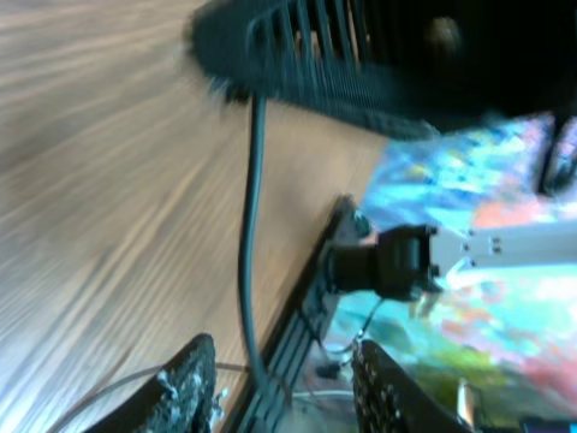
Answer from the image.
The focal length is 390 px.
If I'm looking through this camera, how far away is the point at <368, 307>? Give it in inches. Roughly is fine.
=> 57 in
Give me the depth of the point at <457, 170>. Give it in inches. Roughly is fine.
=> 39 in
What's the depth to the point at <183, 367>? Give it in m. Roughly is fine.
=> 0.07 m
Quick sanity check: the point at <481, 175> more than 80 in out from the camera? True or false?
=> false
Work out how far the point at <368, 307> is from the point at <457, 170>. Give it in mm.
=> 645 mm
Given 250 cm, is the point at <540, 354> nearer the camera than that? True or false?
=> true
